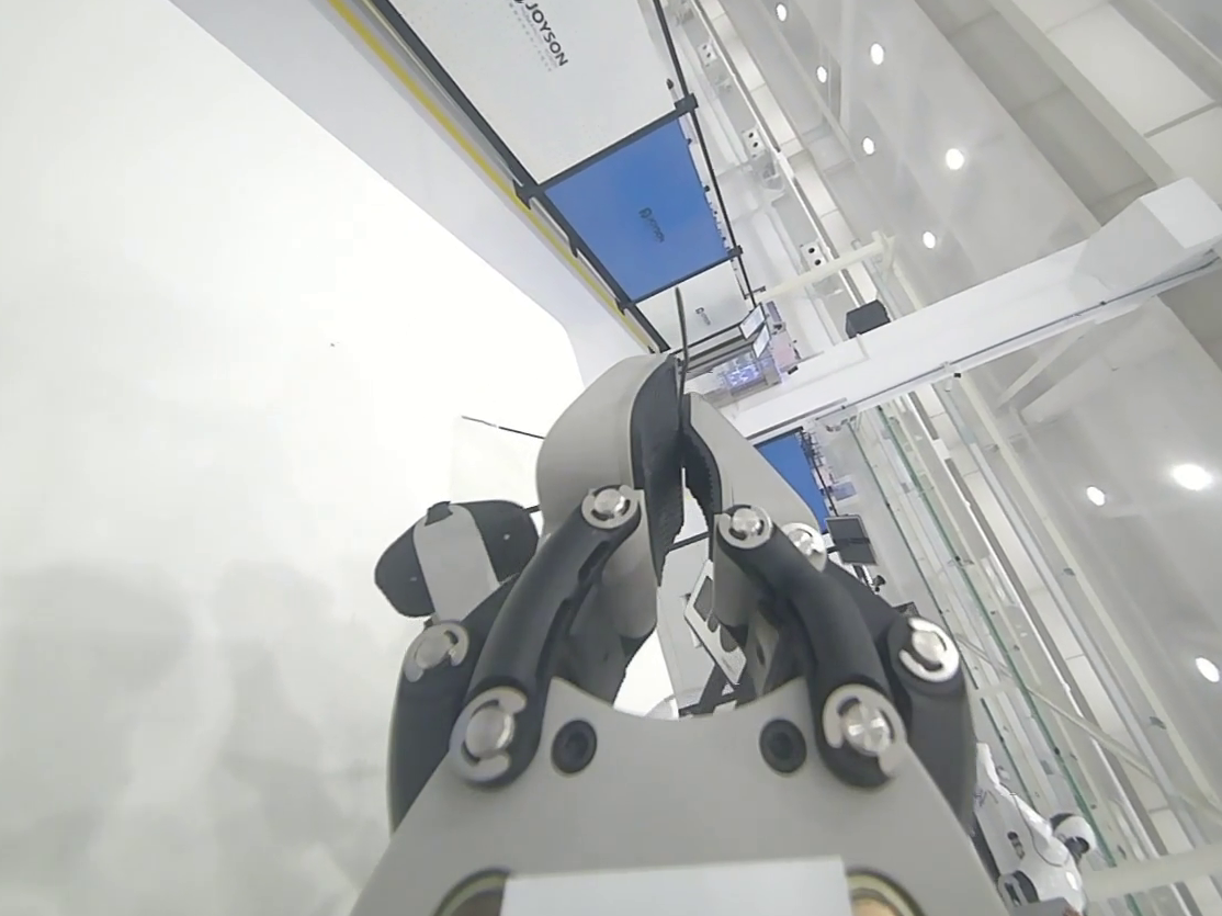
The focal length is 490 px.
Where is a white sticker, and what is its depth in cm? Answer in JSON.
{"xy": [771, 898], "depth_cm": 4.9}
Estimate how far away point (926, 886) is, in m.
0.05
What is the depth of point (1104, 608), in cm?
444.5
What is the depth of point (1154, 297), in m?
3.12
